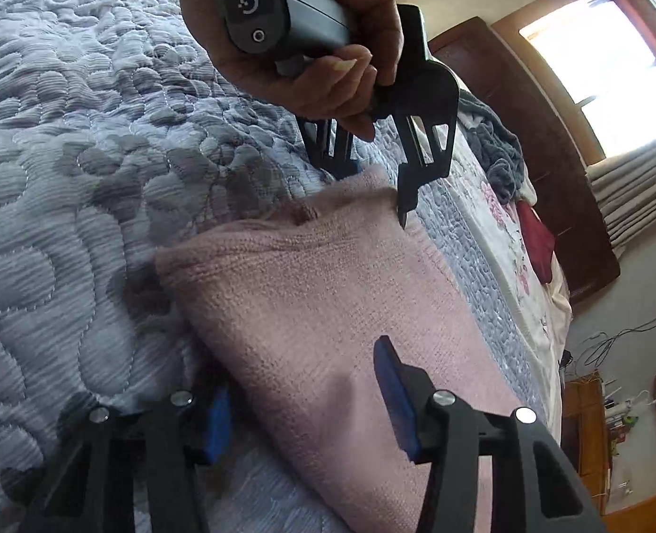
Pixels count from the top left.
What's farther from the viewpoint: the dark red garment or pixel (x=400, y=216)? dark red garment
